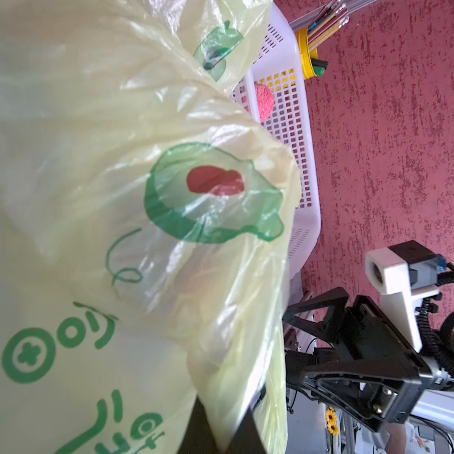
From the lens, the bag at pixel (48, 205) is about 6.4 centimetres away.
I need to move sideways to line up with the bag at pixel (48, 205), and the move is 4.3 centimetres left.
